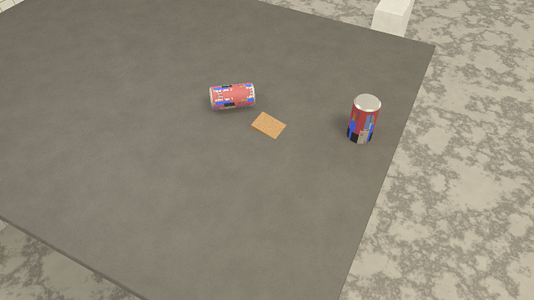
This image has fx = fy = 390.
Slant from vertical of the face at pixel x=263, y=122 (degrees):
78
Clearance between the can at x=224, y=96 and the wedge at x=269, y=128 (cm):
3
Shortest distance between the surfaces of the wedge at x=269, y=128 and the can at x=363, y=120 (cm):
16
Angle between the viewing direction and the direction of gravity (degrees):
42
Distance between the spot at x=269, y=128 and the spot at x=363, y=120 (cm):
25
